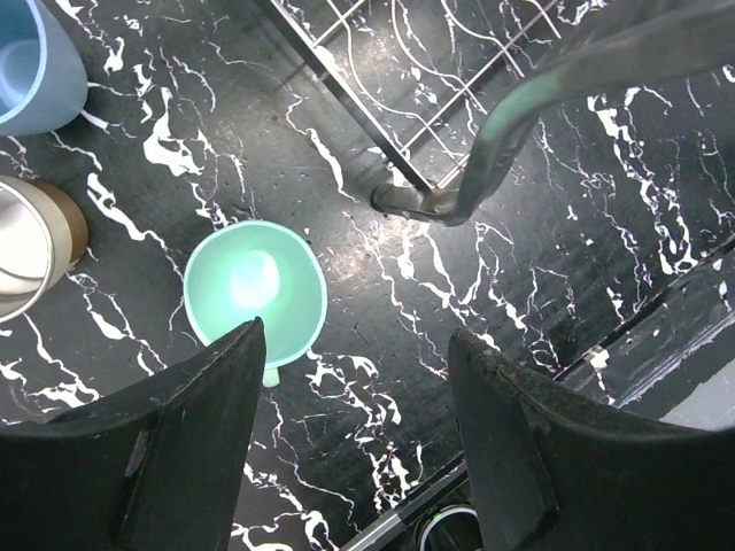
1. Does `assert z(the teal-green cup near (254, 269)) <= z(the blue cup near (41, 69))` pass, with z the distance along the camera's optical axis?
no
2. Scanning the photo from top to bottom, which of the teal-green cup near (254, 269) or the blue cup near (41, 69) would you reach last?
the teal-green cup
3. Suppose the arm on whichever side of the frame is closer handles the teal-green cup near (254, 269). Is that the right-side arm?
no
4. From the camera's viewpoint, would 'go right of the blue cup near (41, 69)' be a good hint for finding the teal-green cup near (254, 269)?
yes
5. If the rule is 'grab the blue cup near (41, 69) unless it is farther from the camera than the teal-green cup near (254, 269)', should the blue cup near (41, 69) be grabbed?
yes
